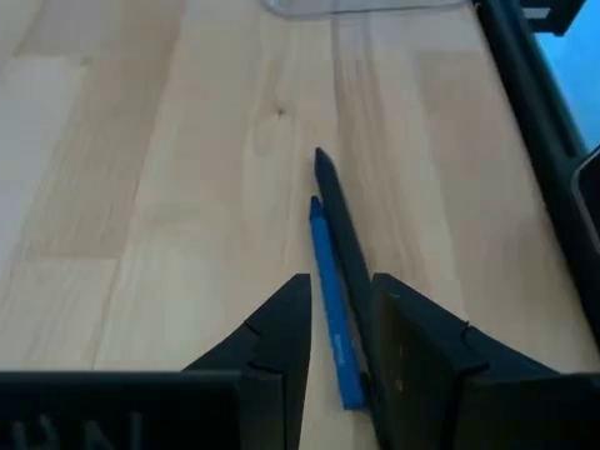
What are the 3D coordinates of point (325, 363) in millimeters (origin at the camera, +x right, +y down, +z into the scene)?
(10, 51, 150)

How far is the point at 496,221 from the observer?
0.183 m

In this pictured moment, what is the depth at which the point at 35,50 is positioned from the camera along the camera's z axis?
0.800 ft

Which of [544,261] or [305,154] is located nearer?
[544,261]

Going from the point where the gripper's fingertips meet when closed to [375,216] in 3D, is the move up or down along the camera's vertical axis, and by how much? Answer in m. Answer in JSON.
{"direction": "up", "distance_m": 0.024}

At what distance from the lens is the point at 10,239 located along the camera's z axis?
177 mm

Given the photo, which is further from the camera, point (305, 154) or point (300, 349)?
point (305, 154)

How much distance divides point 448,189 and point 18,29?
277mm

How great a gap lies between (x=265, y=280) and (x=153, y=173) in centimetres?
7.9

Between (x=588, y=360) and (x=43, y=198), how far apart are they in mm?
241

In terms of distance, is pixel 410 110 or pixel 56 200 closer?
pixel 56 200

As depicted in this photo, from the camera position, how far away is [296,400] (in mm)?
80

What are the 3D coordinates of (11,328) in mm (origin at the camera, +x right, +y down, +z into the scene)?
(-112, 40, 156)

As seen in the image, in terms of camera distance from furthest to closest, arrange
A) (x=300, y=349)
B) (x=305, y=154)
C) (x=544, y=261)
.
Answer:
(x=305, y=154), (x=544, y=261), (x=300, y=349)

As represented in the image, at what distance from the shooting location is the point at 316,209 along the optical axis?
180mm

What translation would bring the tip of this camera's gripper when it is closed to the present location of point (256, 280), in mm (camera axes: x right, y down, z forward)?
(-29, 3, 58)

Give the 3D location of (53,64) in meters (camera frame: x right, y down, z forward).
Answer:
(-0.145, -0.094, 0.237)

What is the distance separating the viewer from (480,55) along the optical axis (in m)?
0.246

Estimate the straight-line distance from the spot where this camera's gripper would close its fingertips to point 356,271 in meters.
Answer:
0.055

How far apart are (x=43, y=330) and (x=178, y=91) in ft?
0.452

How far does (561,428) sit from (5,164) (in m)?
0.238

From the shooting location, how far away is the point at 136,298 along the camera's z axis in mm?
163

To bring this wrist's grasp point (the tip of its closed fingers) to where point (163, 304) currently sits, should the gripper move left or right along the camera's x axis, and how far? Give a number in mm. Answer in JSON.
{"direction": "left", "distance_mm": 66}

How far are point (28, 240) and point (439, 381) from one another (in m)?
0.181

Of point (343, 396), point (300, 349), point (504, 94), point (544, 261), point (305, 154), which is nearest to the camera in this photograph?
point (300, 349)

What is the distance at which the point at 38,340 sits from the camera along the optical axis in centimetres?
15.4

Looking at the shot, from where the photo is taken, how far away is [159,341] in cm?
15.4
